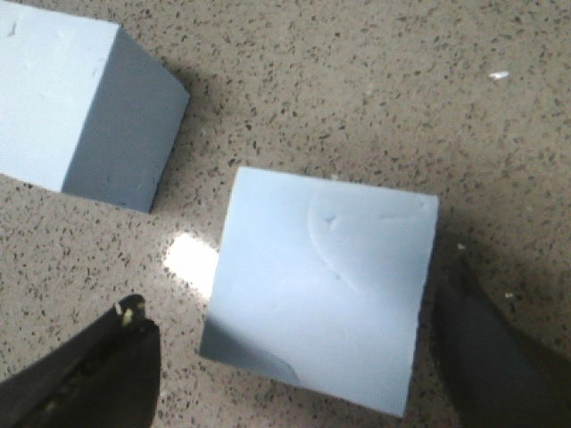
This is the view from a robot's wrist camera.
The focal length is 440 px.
Does the smoother block at pixel (x=322, y=271) measure less than 10 centimeters from side to side? Yes or no?
Yes
Give me the range from the camera to the smoother block at pixel (x=322, y=271). (in centimetres)
Approx. 12 centimeters
